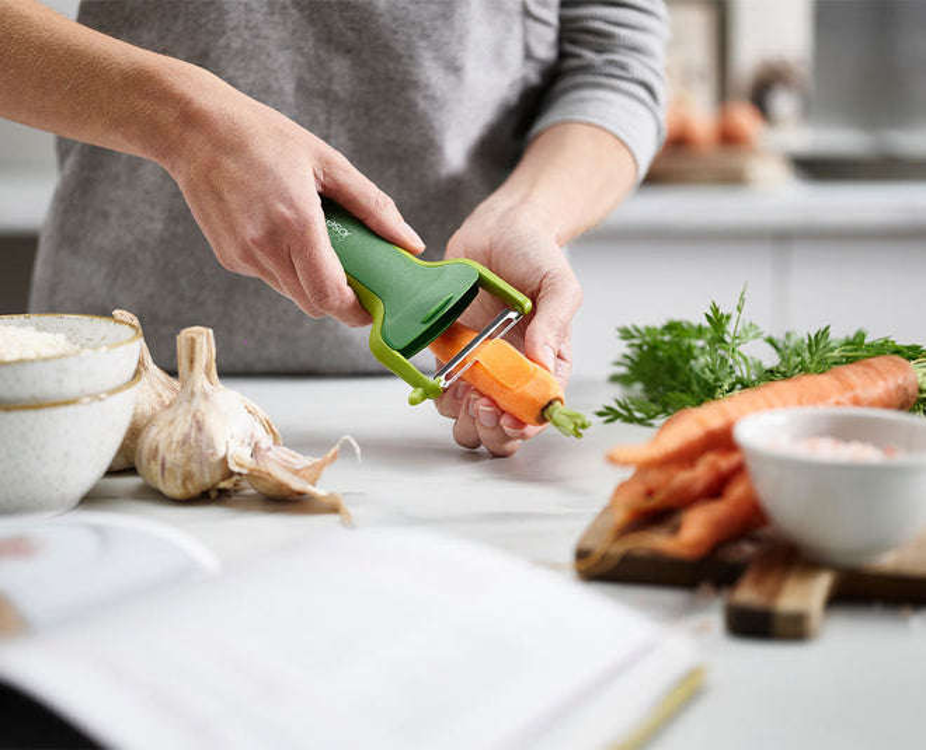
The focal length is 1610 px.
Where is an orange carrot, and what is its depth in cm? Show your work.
Location: (776, 394)
Edges: (608, 456), (914, 369)
Span in the image = sqrt((914 - 608)^2 + (456 - 369)^2) = 318 px
Actual span: about 15.0 cm
Depth = focal length * actual span / span in the image = 1610 * 15.0 / 318 = 75.9 cm
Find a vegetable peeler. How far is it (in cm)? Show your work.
Location: (415, 300)
Edges: (321, 209), (476, 349)
Span in the image = sqrt((476 - 321)^2 + (349 - 209)^2) = 209 px
Actual span: about 10.5 cm
Depth = focal length * actual span / span in the image = 1610 * 10.5 / 209 = 80.9 cm
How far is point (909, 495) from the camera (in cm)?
62.2
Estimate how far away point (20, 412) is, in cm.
70.5
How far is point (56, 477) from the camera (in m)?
0.728
